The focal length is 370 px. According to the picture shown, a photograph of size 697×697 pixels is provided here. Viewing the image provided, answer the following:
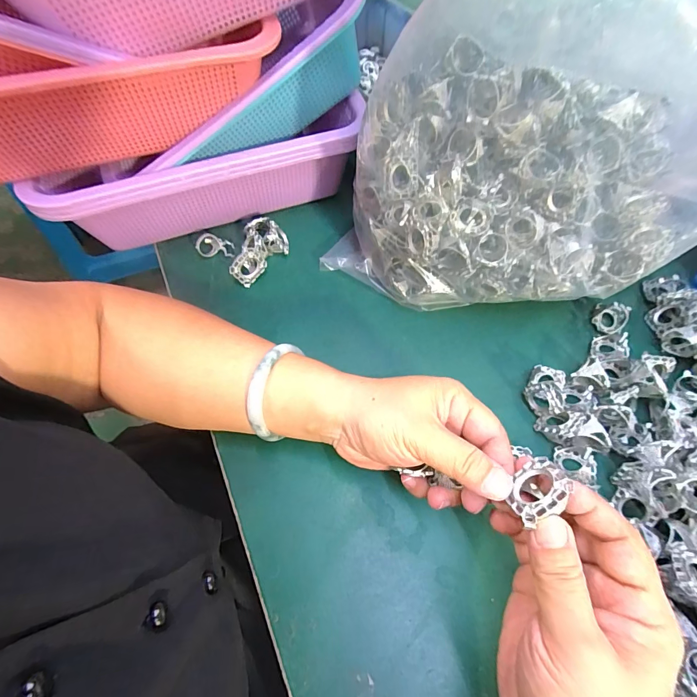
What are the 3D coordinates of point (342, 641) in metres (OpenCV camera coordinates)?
(-0.004, 0.181, 0.231)

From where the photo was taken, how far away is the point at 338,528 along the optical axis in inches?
10.27

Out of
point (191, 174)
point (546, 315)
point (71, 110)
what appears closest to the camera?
point (71, 110)

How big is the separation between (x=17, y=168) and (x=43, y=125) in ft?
0.153

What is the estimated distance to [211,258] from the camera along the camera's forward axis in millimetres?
374

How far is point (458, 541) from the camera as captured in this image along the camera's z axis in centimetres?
25.9

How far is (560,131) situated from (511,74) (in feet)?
0.192

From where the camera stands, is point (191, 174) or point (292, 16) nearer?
point (191, 174)

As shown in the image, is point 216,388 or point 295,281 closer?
point 216,388

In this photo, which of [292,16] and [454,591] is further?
[292,16]

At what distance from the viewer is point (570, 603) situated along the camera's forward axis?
0.164 m

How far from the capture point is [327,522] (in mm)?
263

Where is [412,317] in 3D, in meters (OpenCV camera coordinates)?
(0.059, -0.029, 0.345)

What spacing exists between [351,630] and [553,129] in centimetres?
36.7

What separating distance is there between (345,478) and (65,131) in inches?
12.67

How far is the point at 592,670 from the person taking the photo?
5.86 inches

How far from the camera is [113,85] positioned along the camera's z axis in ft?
0.806

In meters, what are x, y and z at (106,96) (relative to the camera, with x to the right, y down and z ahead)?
(-0.163, -0.169, 0.252)

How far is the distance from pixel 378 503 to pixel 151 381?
17.9 cm

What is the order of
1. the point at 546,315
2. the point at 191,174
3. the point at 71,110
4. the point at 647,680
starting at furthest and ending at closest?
the point at 546,315 → the point at 191,174 → the point at 71,110 → the point at 647,680

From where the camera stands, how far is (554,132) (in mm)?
273

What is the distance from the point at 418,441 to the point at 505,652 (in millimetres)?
114

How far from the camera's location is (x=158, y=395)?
253 mm
